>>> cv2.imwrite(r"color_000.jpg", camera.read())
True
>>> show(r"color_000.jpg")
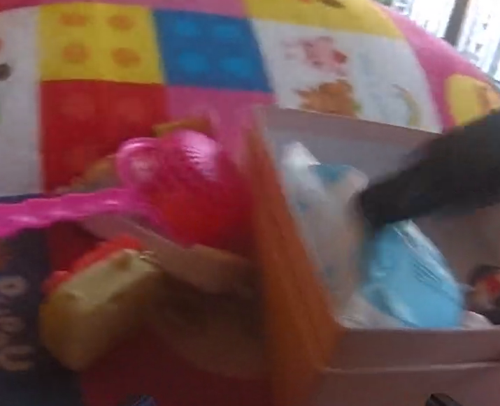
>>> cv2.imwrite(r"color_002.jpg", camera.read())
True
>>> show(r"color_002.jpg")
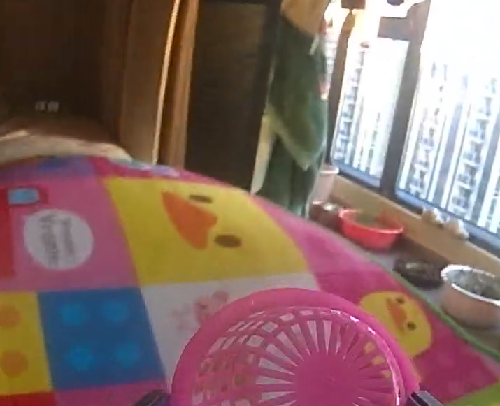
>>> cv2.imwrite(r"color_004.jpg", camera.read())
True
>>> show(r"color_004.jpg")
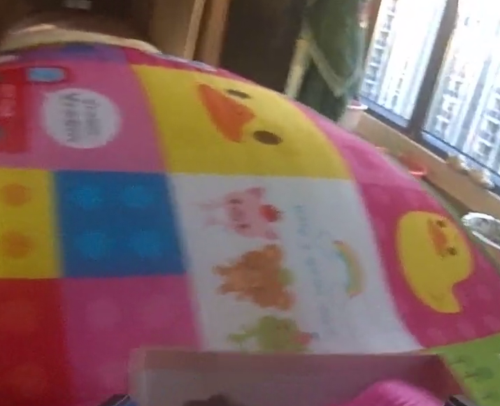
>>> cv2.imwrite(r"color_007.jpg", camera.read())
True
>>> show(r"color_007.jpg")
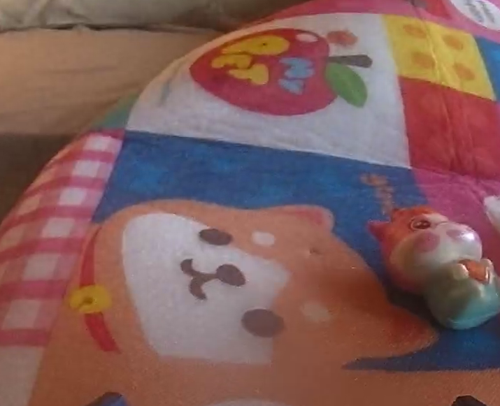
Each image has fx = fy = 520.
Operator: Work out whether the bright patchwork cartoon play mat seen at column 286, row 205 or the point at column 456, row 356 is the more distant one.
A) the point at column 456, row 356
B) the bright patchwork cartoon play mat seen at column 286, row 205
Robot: B
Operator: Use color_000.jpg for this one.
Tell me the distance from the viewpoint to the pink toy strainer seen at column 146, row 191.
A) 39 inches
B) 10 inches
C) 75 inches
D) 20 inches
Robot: B
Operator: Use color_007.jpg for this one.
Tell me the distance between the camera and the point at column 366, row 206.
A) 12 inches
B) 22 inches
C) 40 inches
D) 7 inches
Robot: A
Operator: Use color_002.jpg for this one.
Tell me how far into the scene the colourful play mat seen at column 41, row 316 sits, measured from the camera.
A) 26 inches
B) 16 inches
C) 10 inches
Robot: B
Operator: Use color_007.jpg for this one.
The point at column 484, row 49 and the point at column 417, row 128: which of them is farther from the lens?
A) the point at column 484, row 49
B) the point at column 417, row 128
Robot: A
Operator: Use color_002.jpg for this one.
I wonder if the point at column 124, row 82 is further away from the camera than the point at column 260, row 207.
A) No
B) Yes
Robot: B
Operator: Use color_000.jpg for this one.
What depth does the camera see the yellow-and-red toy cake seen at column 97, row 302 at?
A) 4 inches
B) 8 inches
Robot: B
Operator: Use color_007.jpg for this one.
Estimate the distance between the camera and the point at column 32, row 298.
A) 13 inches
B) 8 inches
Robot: B
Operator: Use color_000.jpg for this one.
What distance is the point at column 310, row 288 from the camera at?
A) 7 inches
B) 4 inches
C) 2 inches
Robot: A
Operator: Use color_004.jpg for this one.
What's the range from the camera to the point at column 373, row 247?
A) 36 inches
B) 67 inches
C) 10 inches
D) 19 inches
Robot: D
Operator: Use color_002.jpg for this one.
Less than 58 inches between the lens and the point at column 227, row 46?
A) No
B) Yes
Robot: B
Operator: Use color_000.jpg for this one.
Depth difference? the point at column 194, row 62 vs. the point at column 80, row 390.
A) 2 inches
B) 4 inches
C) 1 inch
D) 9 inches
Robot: D
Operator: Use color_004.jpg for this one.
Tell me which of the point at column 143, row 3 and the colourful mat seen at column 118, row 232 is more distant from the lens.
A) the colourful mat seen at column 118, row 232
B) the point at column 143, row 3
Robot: B
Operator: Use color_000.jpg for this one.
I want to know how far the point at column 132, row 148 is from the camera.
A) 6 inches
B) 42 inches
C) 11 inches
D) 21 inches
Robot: C
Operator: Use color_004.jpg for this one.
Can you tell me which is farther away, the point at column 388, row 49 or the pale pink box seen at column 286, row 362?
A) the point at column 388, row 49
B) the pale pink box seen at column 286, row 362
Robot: A
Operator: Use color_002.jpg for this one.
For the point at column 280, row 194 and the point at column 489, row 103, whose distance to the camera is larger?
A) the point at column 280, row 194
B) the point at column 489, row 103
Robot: B
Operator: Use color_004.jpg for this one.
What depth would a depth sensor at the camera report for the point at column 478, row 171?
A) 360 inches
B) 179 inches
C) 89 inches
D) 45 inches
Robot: C
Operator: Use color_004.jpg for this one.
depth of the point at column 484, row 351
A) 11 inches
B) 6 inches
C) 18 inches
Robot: C
